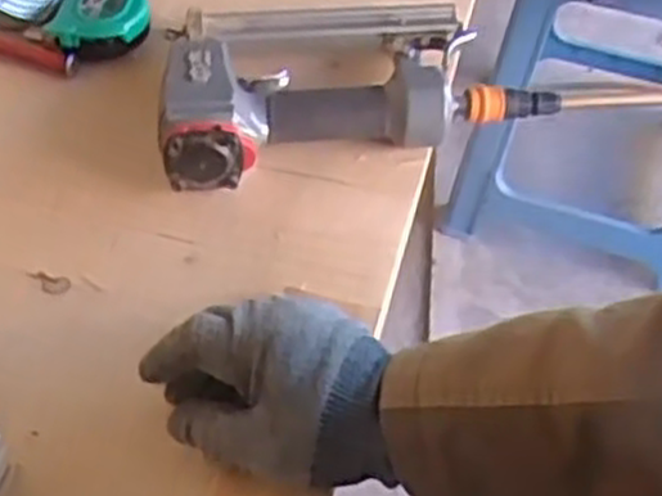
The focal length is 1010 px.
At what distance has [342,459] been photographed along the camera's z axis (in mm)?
503

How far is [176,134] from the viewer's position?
633mm

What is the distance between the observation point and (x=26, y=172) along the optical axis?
679 millimetres

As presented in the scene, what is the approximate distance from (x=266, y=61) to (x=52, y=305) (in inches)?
10.18

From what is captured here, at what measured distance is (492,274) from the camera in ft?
4.51

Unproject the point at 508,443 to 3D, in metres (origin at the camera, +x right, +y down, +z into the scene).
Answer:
(0.080, 0.089, 0.466)

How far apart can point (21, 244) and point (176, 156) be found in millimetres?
116

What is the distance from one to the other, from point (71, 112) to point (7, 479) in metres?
0.28

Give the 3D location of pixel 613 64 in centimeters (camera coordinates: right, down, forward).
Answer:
(42.8, -27.9, 154.3)

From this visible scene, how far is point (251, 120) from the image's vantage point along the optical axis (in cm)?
66.5

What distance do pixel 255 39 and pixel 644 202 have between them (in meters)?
0.96

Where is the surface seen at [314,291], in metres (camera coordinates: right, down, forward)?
(-0.011, 0.027, 0.637)

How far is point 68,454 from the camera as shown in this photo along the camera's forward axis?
1.823 ft

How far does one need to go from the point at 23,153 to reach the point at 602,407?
43.3 cm

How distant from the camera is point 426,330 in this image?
4.315 feet

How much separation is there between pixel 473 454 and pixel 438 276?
91.3 cm

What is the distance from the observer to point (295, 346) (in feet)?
1.62

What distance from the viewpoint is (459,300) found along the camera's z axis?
4.474 feet
